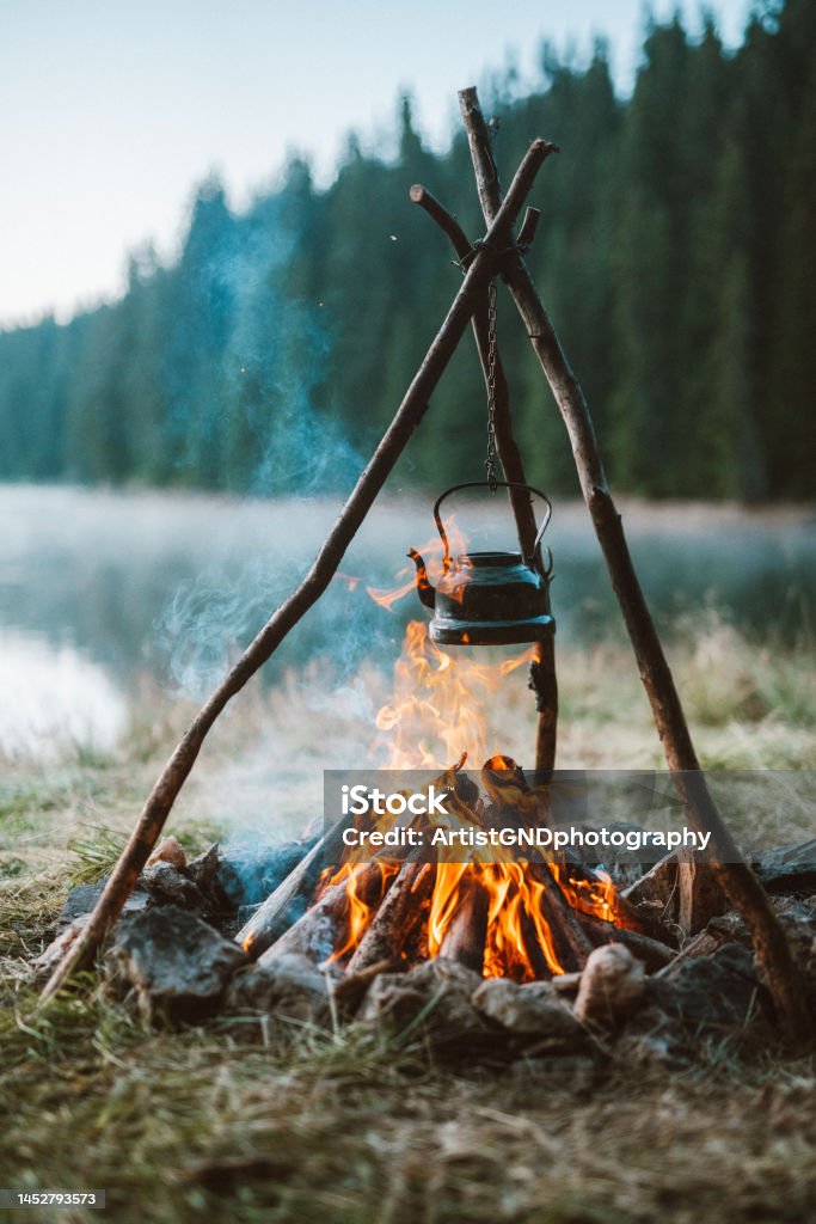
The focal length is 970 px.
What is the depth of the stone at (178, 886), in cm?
312.9
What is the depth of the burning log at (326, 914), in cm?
272.5
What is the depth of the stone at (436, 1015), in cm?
219.3
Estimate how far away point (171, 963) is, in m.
2.340
